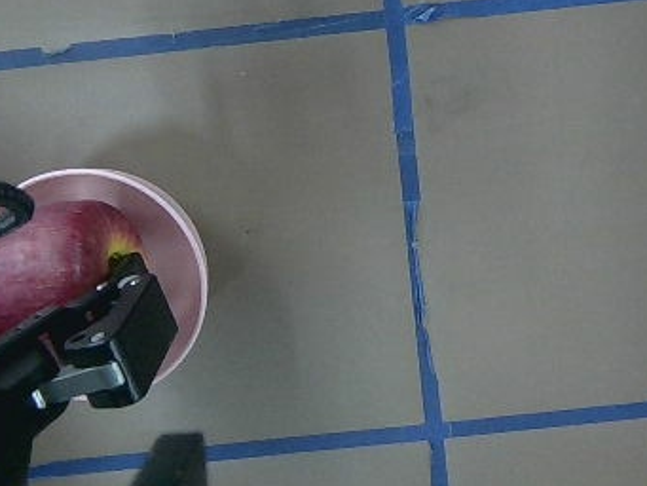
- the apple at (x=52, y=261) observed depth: 38.2 cm
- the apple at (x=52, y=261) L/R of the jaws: left
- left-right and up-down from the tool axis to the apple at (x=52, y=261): 16.7 cm to the left and 2.1 cm down
